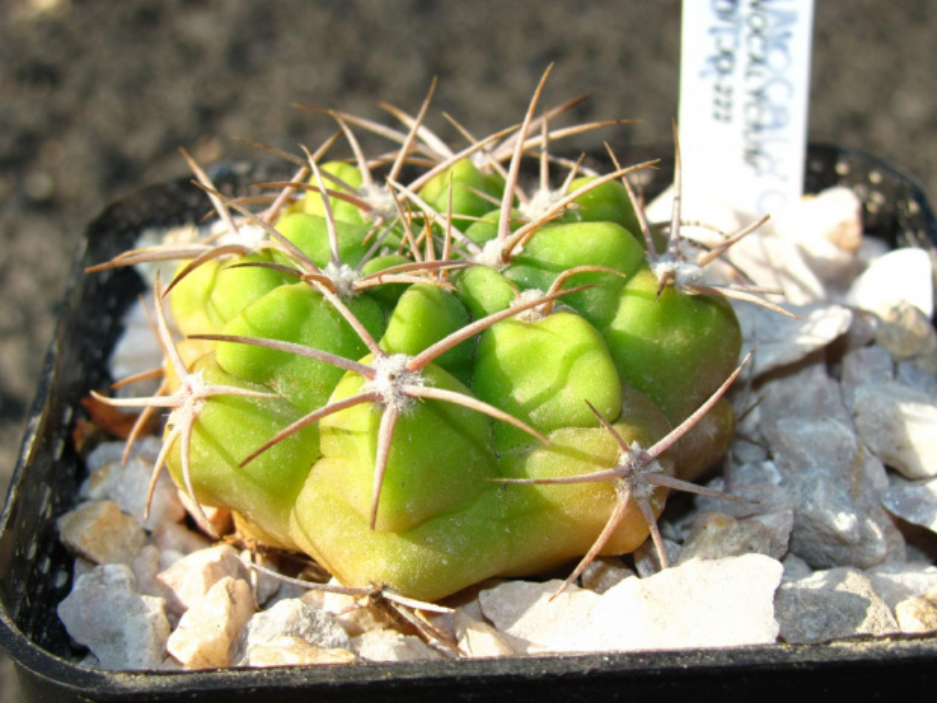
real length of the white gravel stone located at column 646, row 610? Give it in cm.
2 cm
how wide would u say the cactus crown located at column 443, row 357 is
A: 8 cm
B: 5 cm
B
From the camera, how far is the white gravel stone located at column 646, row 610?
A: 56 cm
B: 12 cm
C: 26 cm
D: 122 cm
B
